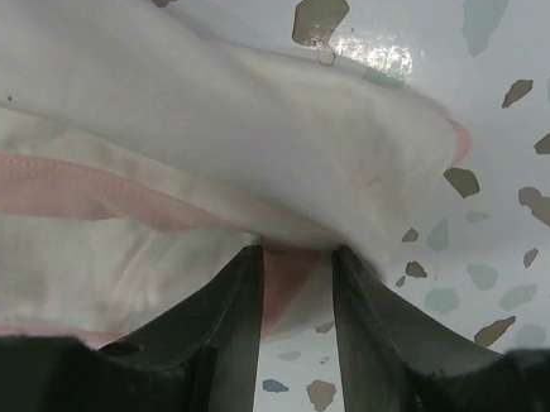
Guess how far the spot at pixel (167, 274) is from the lens.
Answer:
15.1cm
What's the as-the-crow-flies distance from the spot at pixel (326, 135) to the spot at pixel (167, 274)?
Answer:
6.3cm
At what distance from the camera does the spot at pixel (200, 379) appear?
Answer:
6.4cm
Say how far the spot at pixel (200, 379) is from the spot at pixel (191, 309).
Answer:
3.3cm
how far is it the spot at pixel (267, 384) to the spot at pixel (232, 193)
Answer:
9.7cm
Compute the depth of the spot at pixel (191, 309) in camera coordinates.
Answer:
9.6cm
Depth to the spot at pixel (267, 384), please.
Answer:
19.7cm
